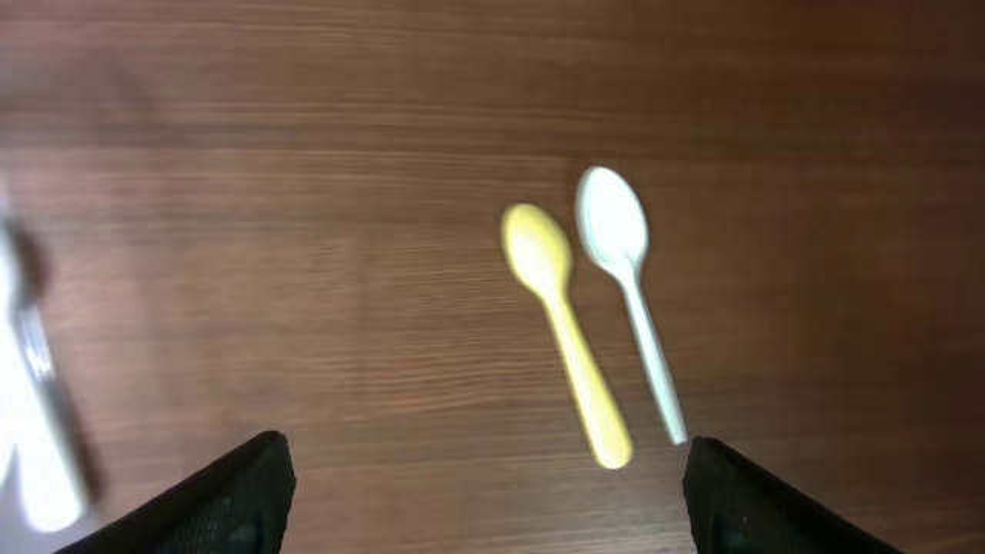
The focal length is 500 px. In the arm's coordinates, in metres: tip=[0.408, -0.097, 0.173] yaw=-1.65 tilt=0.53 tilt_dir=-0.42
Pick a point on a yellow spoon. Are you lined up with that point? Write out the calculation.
Yellow spoon: pixel (539, 251)
Spot straight below the gripper: (424, 361)
Error right in the picture ~ 0.062 m
Error up in the picture ~ 0.061 m
Picture right, in the arm's axes = (cos(yaw), sin(yaw)) = (cos(-1.65), sin(-1.65)) = (-0.079, -0.997)
Picture up, in the arm's axes = (-sin(yaw), cos(yaw)) = (0.997, -0.079)
Move = error right * picture right + error up * picture up = 0.062 * (-0.079, -0.997) + 0.061 * (0.997, -0.079) = (0.056, -0.067) m
New position = tip + move = (0.408, -0.097) + (0.056, -0.067) = (0.464, -0.164) m
Distance to move = sqrt(0.056**2 + (-0.067)**2) = 0.087 m
Lined up (within 0.02 m)? 0.087 >= 0.02, so no
